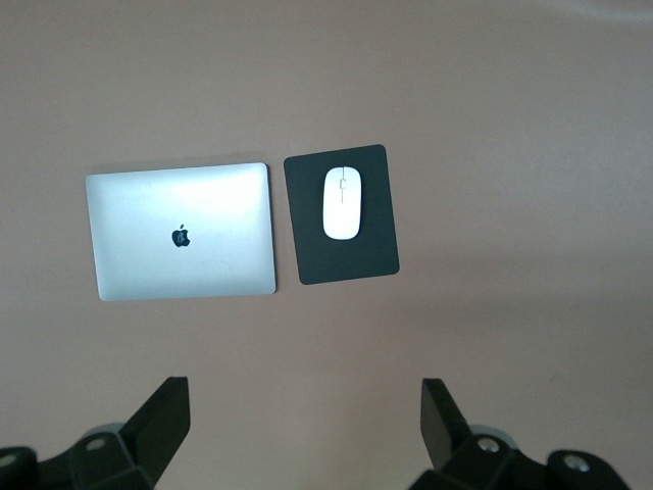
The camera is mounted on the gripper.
1. If a gripper is opened to exactly fit the silver laptop at <180, 232> and then used on the mouse at <341, 214>, would the opening be too narrow or too wide?
too wide
2. In a horizontally flipped copy of this image, which side of the mouse at <341, 214> would the silver laptop at <180, 232> be on, left or right?
right
3. To keep a tool well away from the mouse at <341, 214>, on which side of the silver laptop at <180, 232> should it wait, left or right in the image?
left
4. Would it be wrong to call the silver laptop at <180, 232> the smaller one compared with the mouse at <341, 214>?
yes
